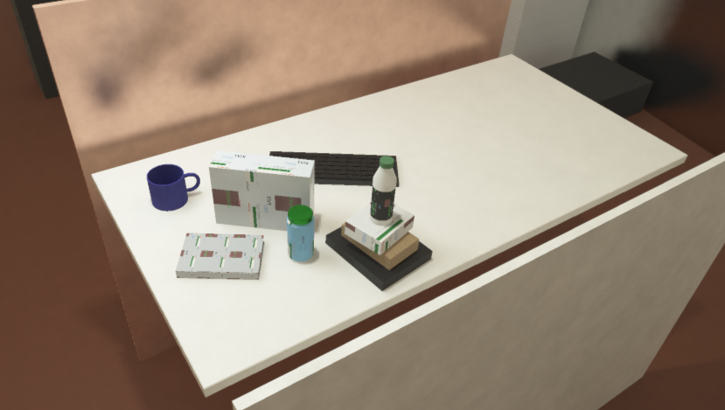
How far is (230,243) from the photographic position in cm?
139.2

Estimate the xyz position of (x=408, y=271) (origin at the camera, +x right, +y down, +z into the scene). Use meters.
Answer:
(0.106, 0.152, 1.374)

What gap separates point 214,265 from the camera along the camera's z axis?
4.386ft

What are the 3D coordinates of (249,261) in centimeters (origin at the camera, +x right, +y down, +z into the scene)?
(-25.3, 12.8, 135.1)

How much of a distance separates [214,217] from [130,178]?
281mm

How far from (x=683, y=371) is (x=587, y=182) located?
3.676 feet

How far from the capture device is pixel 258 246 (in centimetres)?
139.1

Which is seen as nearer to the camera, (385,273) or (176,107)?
(385,273)

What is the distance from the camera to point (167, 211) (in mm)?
1497

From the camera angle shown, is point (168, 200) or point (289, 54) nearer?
point (168, 200)

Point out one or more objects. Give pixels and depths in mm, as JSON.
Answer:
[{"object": "jar", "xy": [300, 232], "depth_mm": 1325}, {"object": "box", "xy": [259, 188], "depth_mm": 1389}, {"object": "mug", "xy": [171, 192], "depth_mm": 1466}, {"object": "bottle", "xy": [383, 192], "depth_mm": 1284}]

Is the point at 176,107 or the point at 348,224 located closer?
the point at 348,224

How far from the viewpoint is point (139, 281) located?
1990mm

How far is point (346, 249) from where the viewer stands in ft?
4.560

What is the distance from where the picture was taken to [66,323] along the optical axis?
232.1 cm

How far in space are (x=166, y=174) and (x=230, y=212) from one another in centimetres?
22.0

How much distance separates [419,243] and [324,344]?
1039 mm

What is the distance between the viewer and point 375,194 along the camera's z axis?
129.7cm
